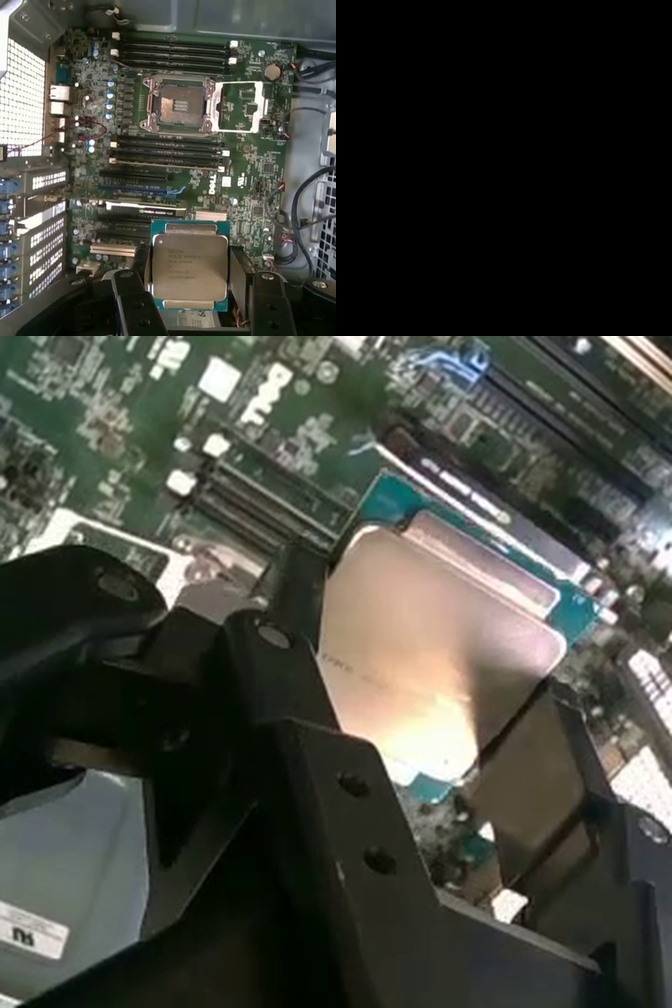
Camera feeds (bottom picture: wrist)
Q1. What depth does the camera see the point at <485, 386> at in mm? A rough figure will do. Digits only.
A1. 333

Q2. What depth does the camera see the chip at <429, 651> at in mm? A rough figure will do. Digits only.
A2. 142

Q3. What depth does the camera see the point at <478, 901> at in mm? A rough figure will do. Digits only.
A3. 421

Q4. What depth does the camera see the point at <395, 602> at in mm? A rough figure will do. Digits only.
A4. 138

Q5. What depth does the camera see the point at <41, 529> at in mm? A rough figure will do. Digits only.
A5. 337

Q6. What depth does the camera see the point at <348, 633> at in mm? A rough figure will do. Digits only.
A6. 142

